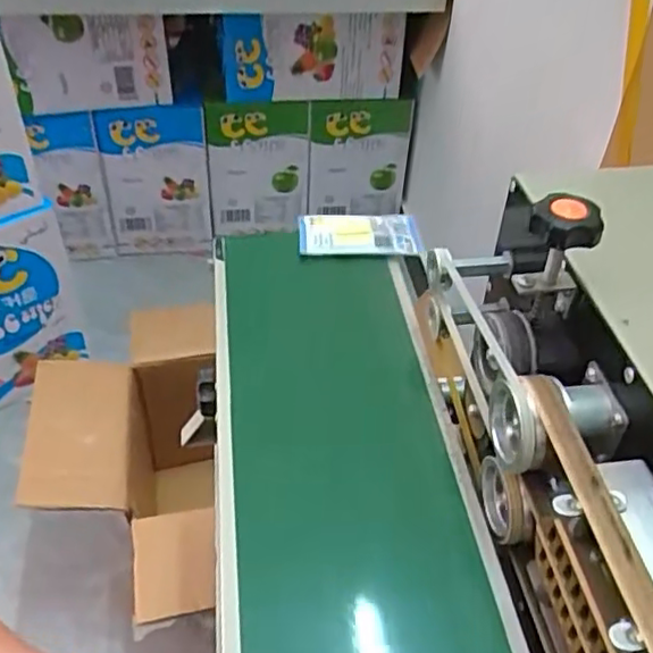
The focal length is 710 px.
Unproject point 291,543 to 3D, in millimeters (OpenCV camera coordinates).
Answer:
(-34, 210, 684)

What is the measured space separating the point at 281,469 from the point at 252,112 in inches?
42.26

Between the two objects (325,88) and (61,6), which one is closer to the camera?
(61,6)

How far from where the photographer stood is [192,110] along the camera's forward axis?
1.523 meters

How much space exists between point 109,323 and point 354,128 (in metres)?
0.700

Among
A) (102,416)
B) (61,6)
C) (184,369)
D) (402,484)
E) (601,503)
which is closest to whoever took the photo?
(601,503)

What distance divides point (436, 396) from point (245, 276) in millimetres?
206

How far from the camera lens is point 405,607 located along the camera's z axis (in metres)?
0.682

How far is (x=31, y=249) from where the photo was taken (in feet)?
3.924

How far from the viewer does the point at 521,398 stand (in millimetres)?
373

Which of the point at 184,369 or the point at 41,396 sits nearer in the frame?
the point at 41,396

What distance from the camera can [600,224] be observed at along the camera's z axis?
0.364m

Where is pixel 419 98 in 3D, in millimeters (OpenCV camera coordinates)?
(229, -561, 1734)

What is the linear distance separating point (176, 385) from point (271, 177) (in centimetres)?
76.2

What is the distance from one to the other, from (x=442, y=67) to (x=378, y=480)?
3.979 ft

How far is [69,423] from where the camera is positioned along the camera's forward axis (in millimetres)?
918

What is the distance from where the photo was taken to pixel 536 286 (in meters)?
0.399

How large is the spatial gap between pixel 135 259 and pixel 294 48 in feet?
2.010

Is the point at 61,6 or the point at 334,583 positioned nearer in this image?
the point at 334,583

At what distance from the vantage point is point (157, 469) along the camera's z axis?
1.225m

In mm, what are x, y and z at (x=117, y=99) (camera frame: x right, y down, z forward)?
(-443, -481, 1497)

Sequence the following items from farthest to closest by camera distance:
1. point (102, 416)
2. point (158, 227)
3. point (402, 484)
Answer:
point (158, 227) → point (102, 416) → point (402, 484)

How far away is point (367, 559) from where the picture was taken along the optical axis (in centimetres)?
67.8
